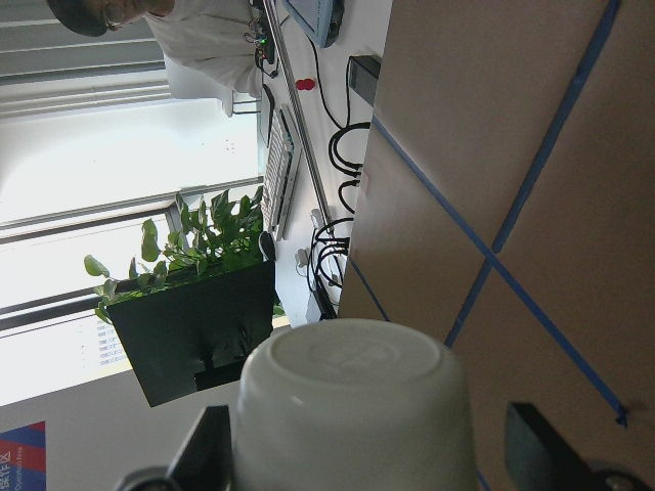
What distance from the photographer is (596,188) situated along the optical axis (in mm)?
309

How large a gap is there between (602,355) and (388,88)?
13.19 inches

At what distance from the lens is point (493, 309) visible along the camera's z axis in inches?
17.21

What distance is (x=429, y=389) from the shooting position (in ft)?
0.41

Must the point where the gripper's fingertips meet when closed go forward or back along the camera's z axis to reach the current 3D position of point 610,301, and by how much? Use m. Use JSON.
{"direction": "forward", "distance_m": 0.159}

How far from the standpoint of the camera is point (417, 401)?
11.8cm

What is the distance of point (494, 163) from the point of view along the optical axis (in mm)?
393

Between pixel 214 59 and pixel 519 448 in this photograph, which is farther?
pixel 214 59

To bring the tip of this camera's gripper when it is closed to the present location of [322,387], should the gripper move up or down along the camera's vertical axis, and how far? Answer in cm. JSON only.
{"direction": "up", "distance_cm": 2.2}

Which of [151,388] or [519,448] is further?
[151,388]

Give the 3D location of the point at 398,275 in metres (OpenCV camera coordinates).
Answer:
(0.086, 0.038, 0.596)

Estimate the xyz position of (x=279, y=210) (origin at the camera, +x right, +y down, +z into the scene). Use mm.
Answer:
(-134, -95, 1278)

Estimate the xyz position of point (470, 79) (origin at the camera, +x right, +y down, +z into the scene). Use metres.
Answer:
(0.117, -0.139, 0.396)

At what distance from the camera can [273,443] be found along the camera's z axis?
0.11 m

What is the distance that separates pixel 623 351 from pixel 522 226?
0.374 feet

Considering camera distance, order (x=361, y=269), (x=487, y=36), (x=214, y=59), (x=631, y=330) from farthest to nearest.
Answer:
(x=214, y=59) > (x=361, y=269) > (x=487, y=36) > (x=631, y=330)

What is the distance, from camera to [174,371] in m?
1.08

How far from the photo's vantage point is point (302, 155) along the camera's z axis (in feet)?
3.50

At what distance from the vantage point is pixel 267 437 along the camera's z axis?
0.12 meters

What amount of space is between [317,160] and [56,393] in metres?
2.18

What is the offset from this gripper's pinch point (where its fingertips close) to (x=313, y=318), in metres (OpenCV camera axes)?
(-0.051, 0.122, 1.012)

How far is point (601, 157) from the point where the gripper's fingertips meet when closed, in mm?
242

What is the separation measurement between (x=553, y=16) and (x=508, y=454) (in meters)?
0.28

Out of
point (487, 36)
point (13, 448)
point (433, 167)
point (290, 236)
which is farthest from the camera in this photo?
point (13, 448)

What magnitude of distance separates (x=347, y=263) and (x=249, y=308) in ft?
1.14

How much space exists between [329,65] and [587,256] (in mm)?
616

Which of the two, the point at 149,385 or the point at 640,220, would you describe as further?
the point at 149,385
